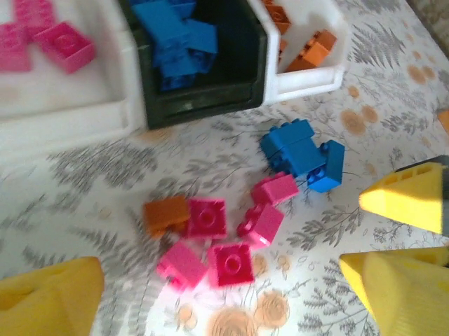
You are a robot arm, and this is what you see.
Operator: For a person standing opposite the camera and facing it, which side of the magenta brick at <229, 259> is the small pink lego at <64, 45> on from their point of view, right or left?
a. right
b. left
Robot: a
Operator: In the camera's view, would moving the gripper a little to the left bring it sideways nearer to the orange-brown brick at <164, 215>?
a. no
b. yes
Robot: b
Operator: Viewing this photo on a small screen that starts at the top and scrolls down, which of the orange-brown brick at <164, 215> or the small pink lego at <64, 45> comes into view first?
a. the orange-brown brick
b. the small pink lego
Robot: b
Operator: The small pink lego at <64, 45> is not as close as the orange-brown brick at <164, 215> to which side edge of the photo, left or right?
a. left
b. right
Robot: b
